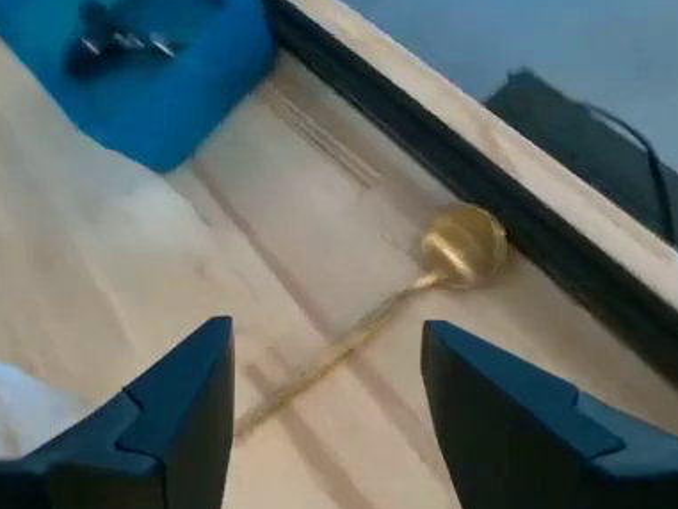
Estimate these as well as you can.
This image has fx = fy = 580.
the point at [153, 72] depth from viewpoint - 38.9 centimetres
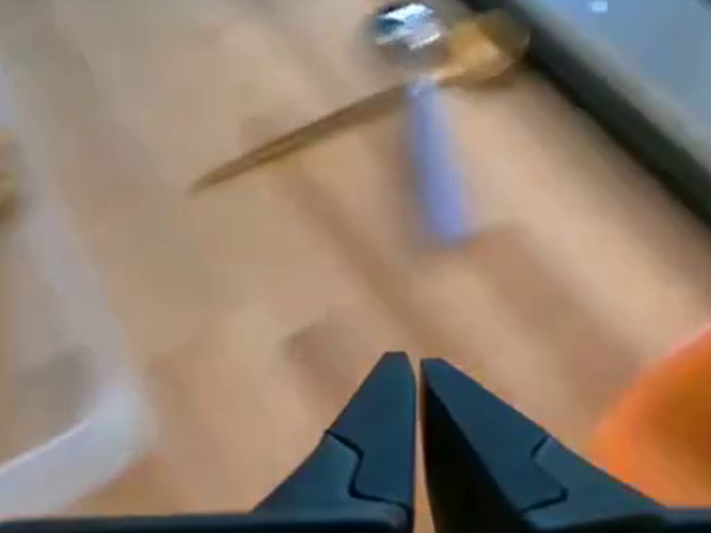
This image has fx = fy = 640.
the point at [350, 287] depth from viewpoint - 27.3 centimetres
